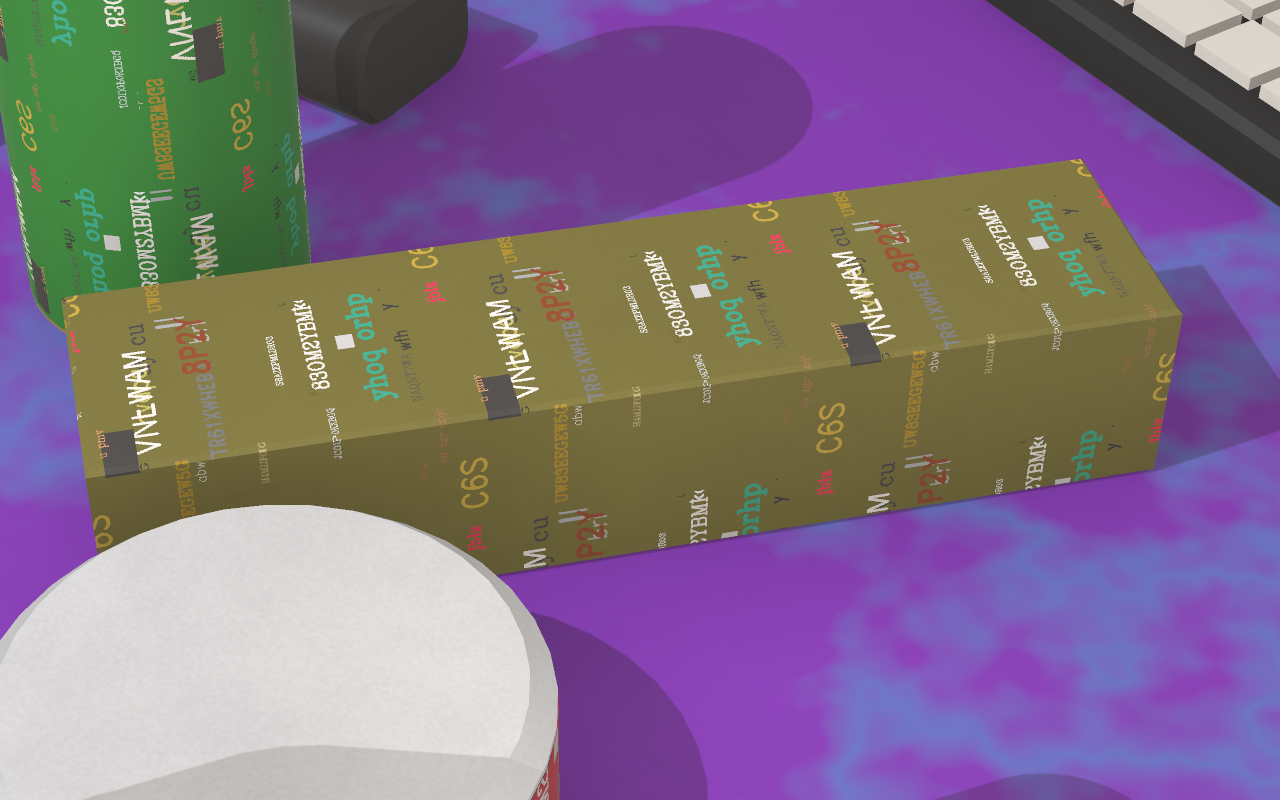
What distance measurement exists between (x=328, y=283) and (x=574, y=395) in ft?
0.17

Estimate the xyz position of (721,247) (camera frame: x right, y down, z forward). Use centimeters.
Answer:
(1.4, -2.6, 46.0)

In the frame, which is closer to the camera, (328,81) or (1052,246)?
(1052,246)

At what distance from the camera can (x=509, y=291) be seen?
45.0cm

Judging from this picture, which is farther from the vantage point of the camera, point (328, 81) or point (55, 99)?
point (328, 81)

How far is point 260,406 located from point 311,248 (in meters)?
0.10

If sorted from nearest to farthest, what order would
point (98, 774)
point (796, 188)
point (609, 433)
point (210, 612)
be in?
point (98, 774)
point (210, 612)
point (609, 433)
point (796, 188)

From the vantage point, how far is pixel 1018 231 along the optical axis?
1.526 ft

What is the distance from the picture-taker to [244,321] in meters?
0.44

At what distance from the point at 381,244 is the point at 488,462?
0.10 metres

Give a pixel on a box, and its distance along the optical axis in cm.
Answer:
[644,372], 43.4 cm

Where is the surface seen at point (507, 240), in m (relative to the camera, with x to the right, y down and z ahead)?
(-0.023, -0.028, 0.461)

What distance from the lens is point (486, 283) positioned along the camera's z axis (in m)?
0.45

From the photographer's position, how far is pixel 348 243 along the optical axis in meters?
0.52

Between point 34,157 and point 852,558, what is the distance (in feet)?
0.52

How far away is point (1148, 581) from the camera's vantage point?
1.481ft

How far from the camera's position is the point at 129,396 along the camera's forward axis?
1.403 ft

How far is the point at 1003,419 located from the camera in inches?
17.91
